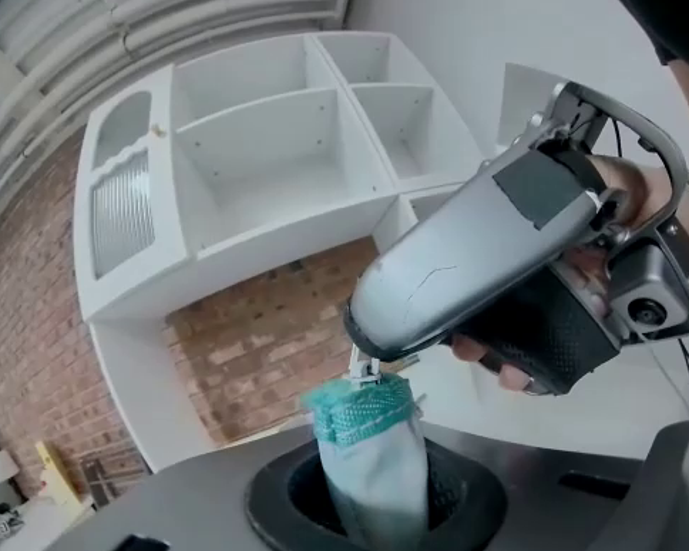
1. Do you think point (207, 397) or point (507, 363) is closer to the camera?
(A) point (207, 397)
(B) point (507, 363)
B
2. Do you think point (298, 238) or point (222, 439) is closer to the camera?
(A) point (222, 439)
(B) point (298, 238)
B
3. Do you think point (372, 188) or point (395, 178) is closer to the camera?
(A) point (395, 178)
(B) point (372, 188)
A
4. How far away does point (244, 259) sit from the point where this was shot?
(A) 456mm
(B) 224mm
A
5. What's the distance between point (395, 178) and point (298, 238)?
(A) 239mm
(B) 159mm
A
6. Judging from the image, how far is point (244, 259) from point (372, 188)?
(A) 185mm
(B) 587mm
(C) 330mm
C
